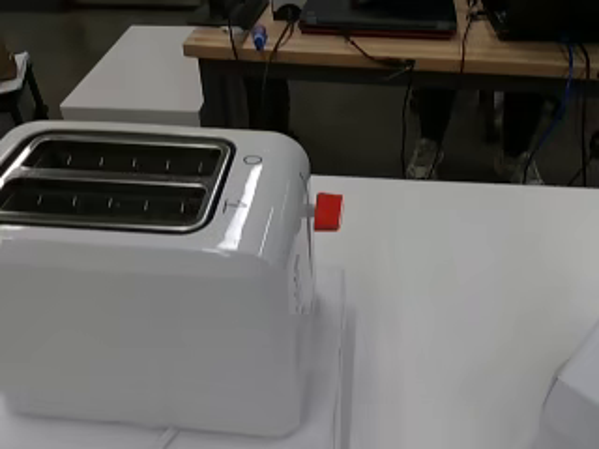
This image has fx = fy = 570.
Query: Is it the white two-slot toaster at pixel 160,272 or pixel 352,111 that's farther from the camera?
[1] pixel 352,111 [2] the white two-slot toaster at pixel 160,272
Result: [1]
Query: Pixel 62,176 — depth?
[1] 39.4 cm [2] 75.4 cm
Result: [1]
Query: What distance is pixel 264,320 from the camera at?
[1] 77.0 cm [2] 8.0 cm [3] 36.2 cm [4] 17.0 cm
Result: [3]
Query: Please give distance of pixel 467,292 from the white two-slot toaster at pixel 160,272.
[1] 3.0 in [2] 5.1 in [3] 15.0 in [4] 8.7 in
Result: [3]
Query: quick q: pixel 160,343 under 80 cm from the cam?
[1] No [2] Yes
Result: [2]
